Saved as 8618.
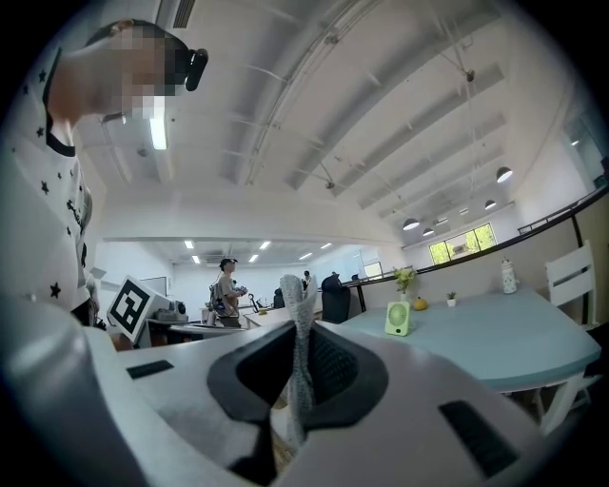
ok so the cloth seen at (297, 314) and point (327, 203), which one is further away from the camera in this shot point (327, 203)
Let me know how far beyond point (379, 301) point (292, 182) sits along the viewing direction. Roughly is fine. 7 feet
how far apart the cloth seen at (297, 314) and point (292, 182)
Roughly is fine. 12 feet
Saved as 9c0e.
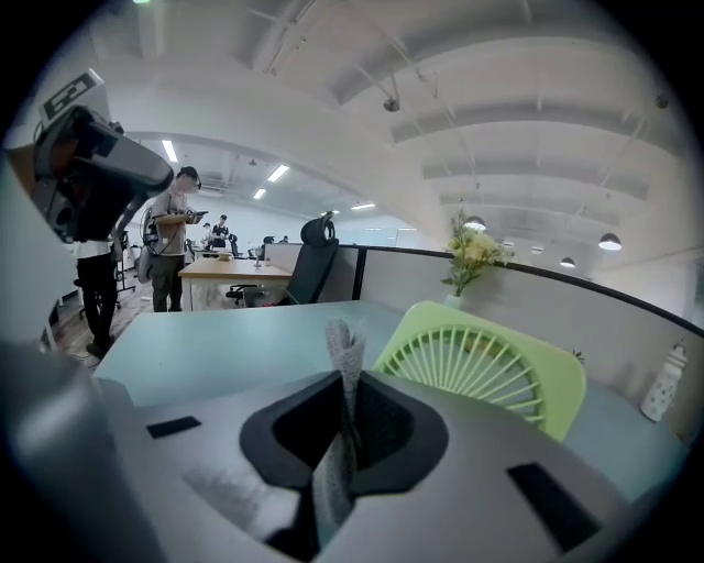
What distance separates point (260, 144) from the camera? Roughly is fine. 5 feet
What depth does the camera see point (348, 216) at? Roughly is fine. 17 feet
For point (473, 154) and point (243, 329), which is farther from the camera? point (473, 154)
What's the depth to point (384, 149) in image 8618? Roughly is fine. 9 feet
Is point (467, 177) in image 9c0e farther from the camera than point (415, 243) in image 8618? no
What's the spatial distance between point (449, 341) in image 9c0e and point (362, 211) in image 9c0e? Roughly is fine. 19 feet
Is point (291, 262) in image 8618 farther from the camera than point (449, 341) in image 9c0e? yes
